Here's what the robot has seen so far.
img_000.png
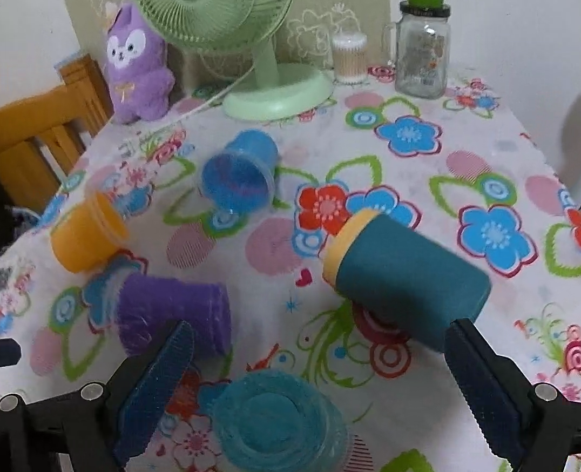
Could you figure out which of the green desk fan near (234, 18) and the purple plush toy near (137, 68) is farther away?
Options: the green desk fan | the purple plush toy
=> the purple plush toy
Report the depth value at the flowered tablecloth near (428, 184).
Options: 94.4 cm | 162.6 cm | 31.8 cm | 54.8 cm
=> 31.8 cm
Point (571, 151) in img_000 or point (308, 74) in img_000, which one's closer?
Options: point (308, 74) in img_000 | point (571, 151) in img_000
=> point (308, 74) in img_000
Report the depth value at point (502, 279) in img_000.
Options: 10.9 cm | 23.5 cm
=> 23.5 cm
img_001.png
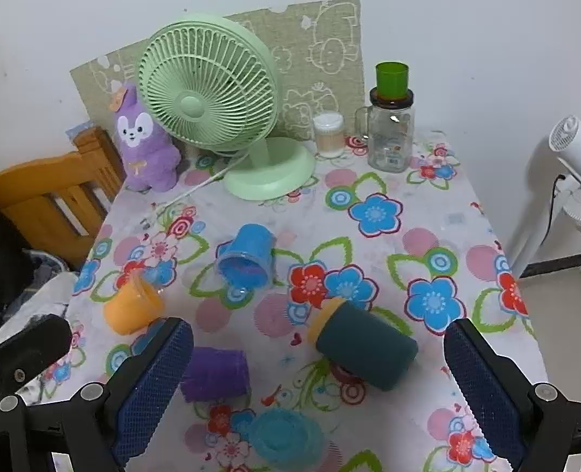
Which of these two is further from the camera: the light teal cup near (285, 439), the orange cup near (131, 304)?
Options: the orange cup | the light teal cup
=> the orange cup
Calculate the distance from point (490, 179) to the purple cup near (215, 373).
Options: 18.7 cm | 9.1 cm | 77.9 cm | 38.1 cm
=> 77.9 cm
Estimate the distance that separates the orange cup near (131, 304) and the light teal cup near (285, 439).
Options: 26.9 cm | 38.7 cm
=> 26.9 cm
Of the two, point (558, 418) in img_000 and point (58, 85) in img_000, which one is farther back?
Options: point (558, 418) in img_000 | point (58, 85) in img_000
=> point (58, 85) in img_000
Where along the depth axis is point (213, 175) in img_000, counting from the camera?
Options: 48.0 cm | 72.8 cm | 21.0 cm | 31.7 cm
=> 31.7 cm
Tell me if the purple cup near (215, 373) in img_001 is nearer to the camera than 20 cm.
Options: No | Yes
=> No
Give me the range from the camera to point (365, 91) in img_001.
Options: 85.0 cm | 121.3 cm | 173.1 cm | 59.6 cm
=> 59.6 cm
